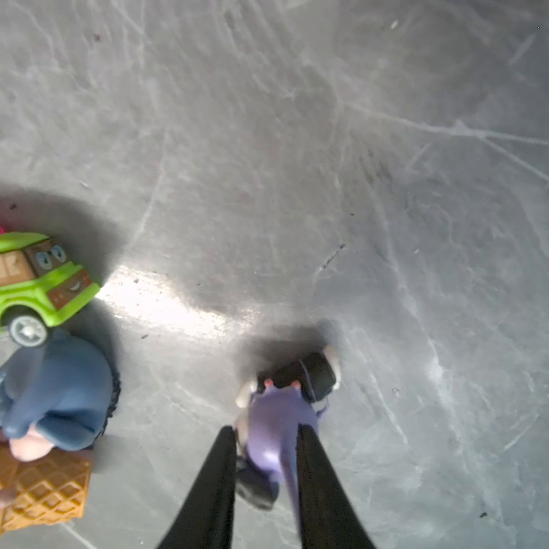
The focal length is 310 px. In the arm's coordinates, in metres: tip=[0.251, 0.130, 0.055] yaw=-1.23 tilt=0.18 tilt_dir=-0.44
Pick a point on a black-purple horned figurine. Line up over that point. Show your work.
Black-purple horned figurine: at (276, 412)
Where the gripper would land: (261, 392)
Offset right in the image: about 0.005 m
Offset up in the image: about -0.005 m
Image right, in the arm's axes = (cos(yaw), sin(yaw)) = (cos(-1.23), sin(-1.23)) = (0.334, -0.942)
Image up, in the arm's axes = (-sin(yaw), cos(yaw)) = (0.942, 0.334)
Move = offset right * image right + offset up * image up = 0.005 * (0.334, -0.942) + (-0.005) * (0.942, 0.334) = (-0.003, -0.006) m
New position = tip + move = (0.251, 0.130) + (-0.003, -0.006) = (0.248, 0.124) m
Distance to move = sqrt((-0.003)^2 + (-0.006)^2) = 0.007 m
Lined up before moving (within 0.02 m)? 0.007 < 0.02, so yes
